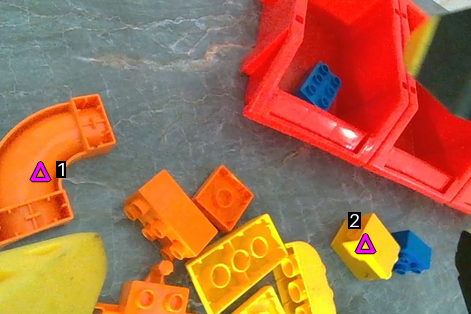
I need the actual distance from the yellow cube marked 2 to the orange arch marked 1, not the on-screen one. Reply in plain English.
It comes to 21.9cm.
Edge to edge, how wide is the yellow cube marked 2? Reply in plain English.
Just about 5.5cm.
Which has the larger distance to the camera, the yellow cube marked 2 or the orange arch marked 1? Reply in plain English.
That's the yellow cube.
